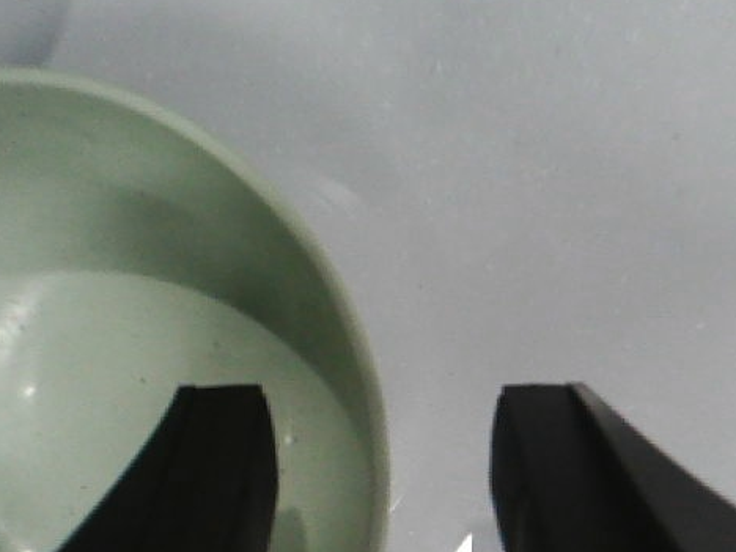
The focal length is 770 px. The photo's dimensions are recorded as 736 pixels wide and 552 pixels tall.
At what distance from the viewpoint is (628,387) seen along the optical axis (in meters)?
0.173

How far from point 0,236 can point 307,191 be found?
2.58 inches

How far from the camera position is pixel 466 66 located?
0.565ft

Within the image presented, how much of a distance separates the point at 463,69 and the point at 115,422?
0.367ft

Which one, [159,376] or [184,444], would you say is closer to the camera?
[184,444]

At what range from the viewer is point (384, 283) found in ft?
0.584

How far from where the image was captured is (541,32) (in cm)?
16.9

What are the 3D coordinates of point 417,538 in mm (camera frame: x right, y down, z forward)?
(11, 60, 183)

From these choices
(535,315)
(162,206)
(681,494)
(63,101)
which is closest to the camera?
(681,494)

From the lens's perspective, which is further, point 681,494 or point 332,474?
point 332,474

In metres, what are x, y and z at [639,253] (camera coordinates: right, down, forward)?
(0.059, -0.005, 0.171)

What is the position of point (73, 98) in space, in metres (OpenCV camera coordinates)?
(-0.049, -0.029, 0.127)

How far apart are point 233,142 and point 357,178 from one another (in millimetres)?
31

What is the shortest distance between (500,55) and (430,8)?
0.019 metres

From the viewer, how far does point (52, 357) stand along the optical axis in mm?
176

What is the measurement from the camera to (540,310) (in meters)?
0.175

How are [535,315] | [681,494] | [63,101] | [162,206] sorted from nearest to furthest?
1. [681,494]
2. [63,101]
3. [162,206]
4. [535,315]

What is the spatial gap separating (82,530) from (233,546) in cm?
1.6

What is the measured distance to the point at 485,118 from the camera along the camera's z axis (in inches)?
6.80

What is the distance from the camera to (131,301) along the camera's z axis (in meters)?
0.172

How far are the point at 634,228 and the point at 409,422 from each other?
66mm

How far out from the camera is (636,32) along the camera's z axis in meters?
0.167

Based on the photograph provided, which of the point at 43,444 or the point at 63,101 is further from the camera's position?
the point at 43,444
